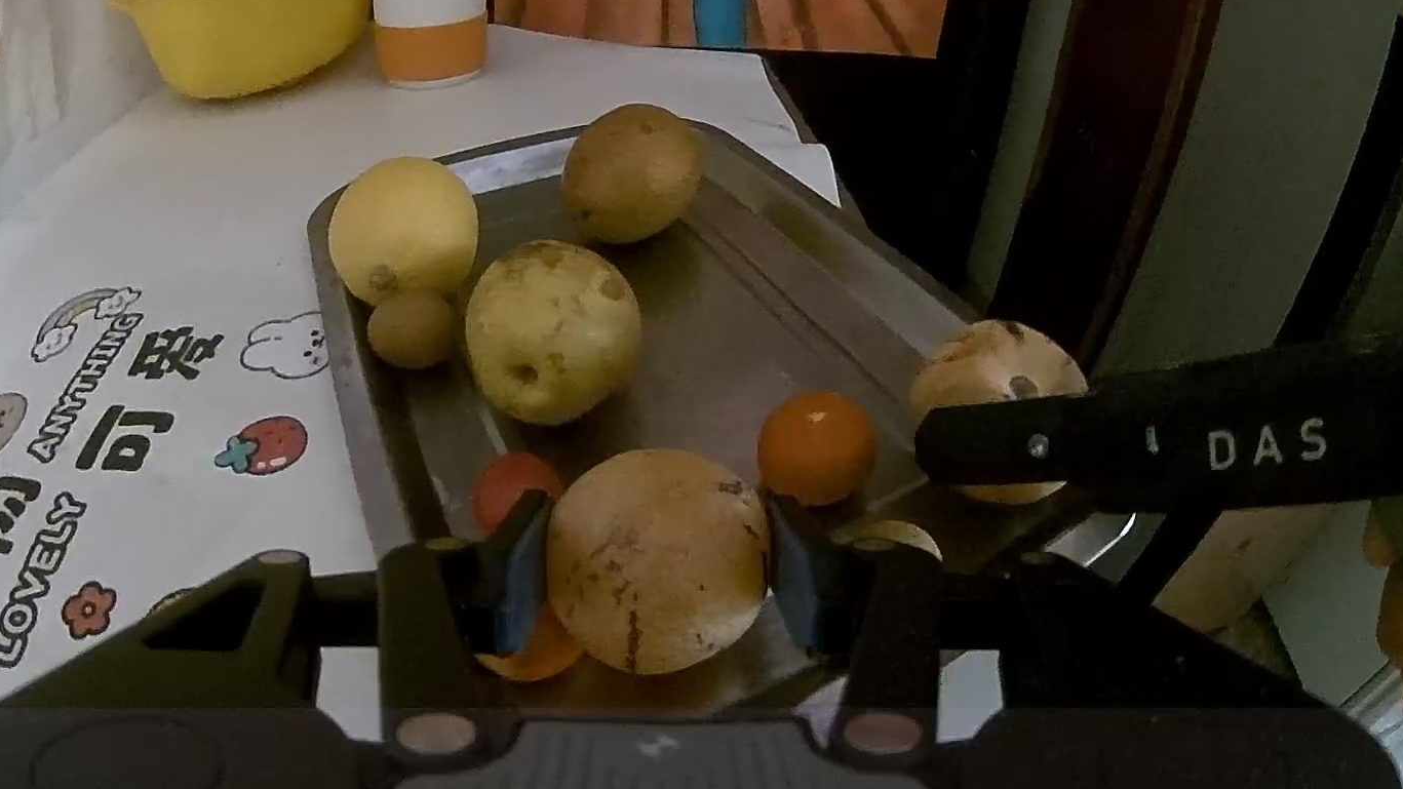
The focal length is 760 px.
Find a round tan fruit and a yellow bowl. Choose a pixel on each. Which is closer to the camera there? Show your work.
Round tan fruit: at (655, 549), depth: about 12.4 cm
Yellow bowl: at (250, 35), depth: about 40.7 cm
Comparison: 12.4 < 40.7
Closer: round tan fruit
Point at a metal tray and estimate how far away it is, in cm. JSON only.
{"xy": [769, 299], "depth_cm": 28.3}
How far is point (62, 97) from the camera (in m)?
0.37
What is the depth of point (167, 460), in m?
0.20
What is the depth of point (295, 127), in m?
0.42
